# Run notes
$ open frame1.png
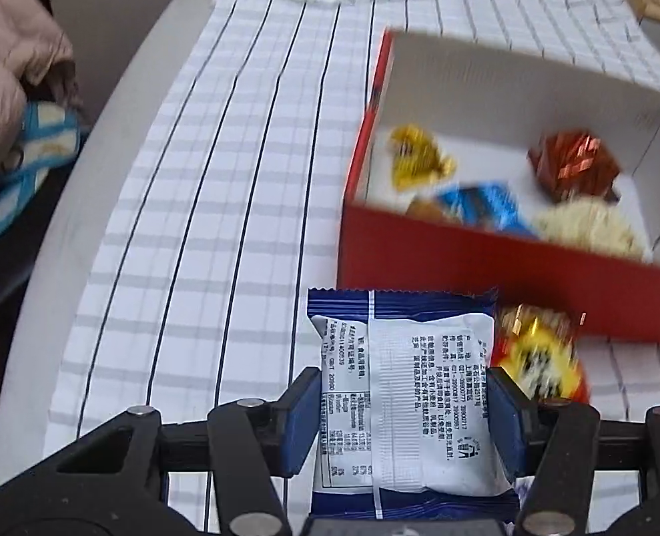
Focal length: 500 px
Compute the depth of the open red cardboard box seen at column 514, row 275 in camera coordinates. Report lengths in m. 0.291
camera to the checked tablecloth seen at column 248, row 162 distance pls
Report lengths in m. 0.445
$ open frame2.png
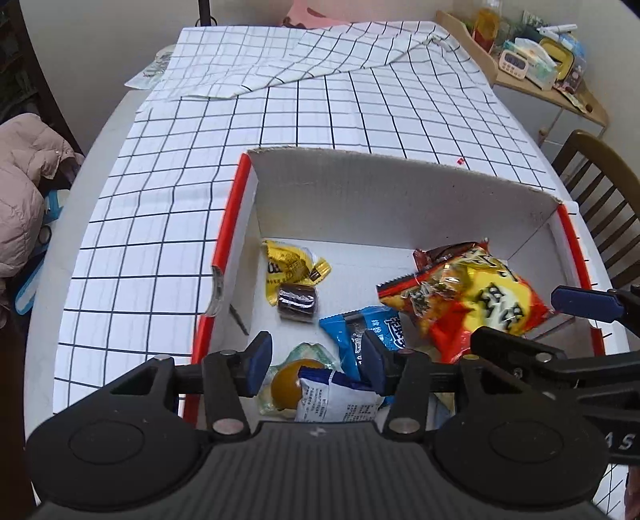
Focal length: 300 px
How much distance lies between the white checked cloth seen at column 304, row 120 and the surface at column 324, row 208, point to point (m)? 0.212
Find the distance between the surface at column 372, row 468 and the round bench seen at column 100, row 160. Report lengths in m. 0.497
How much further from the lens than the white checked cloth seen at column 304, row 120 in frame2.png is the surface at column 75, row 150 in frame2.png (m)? 0.408
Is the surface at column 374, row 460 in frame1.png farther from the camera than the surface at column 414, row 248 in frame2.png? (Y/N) N.
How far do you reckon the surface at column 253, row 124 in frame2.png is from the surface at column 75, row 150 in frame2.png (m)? 0.962
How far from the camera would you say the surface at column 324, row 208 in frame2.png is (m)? 0.250
